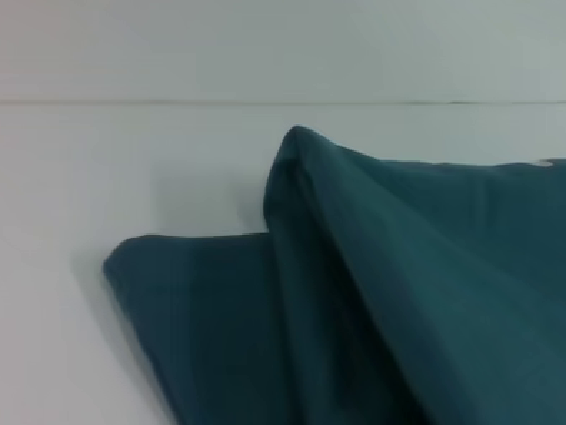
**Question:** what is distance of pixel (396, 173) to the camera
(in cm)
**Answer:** About 38.7 cm from the camera.

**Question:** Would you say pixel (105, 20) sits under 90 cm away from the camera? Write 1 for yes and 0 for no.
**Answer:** 1

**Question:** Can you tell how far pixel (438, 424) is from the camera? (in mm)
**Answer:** Somewhere near 246 mm.

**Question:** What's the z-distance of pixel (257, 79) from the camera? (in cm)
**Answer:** Depth: 42.9 cm.

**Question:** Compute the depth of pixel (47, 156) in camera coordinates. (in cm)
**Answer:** I'd estimate 34.1 cm.

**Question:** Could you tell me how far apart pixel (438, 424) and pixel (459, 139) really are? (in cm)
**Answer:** Looks like 22.3 cm.

